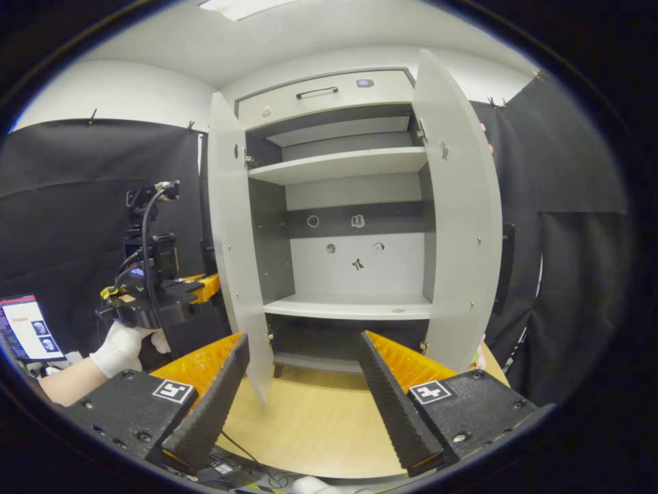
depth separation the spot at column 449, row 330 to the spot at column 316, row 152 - 414 millimetres
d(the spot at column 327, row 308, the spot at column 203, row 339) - 941 millimetres
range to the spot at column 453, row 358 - 290 millimetres
